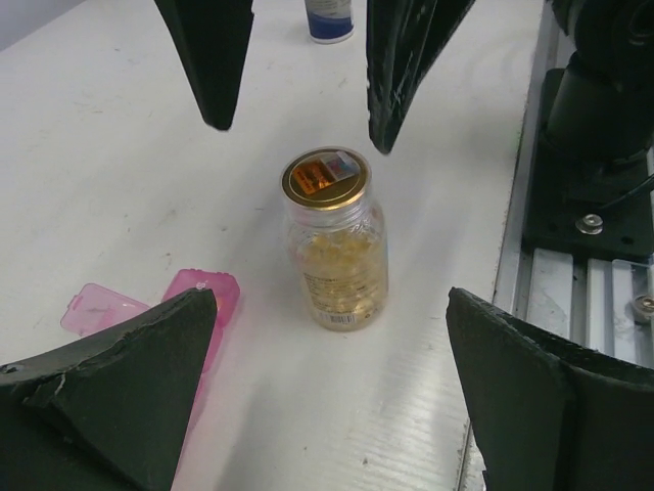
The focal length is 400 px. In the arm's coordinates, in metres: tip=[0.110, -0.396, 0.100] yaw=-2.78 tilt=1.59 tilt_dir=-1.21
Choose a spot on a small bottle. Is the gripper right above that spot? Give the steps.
Small bottle: at (334, 227)
Where the gripper would land: (346, 382)
Offset right in the image ≈ 0.003 m
Offset up in the image ≈ 0.032 m
Image right, in the arm's axes = (cos(yaw), sin(yaw)) = (cos(-2.78), sin(-2.78)) = (-0.935, -0.354)
Image up, in the arm's axes = (-sin(yaw), cos(yaw)) = (0.354, -0.935)
Move = offset right · image right + offset up · image up = 0.003 · (-0.935, -0.354) + 0.032 · (0.354, -0.935) = (0.009, -0.031) m
New position = tip + move = (0.110, -0.396) + (0.009, -0.031) = (0.119, -0.427) m
Length of the move = √(0.009² + (-0.031)²) = 0.032 m
Lined up (within 0.02 m)? 0.032 ≥ 0.02, so no
